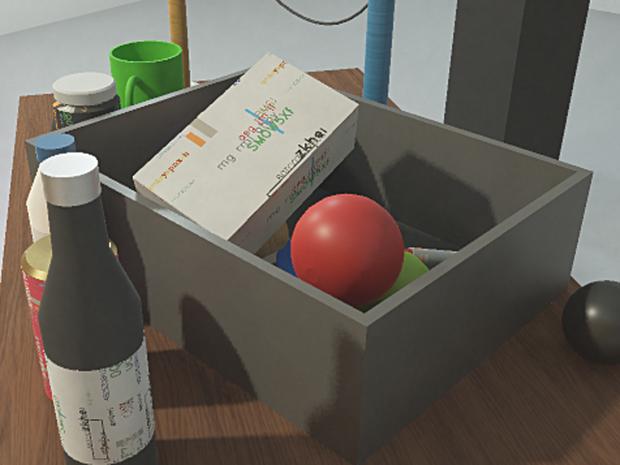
Length of the straight line joining the spot at pixel (x=498, y=202) and the spot at pixel (x=160, y=413) in m?
Answer: 0.363 m.
How far from the camera would you say the bottle at (x=94, y=345) is in m?
Answer: 0.440 m.
which is deeper the spot at pixel (x=142, y=224) or the spot at pixel (x=340, y=255)
Answer: The spot at pixel (x=142, y=224).
Determine the distance from the bottle at (x=94, y=345) to the ball at (x=607, y=322). Report lengths in m.
Answer: 0.382 m.
Let me check the distance from the spot at pixel (x=142, y=224) to the box at (x=253, y=154). Report lengths in m.
Answer: 0.104 m.
Which is nearer in depth, the box at (x=253, y=154) or the spot at pixel (x=498, y=202)?
Answer: The box at (x=253, y=154).
In terms of depth, which comes first from the camera: the spot at pixel (x=360, y=188) or the spot at pixel (x=618, y=360)?
Answer: The spot at pixel (x=618, y=360).
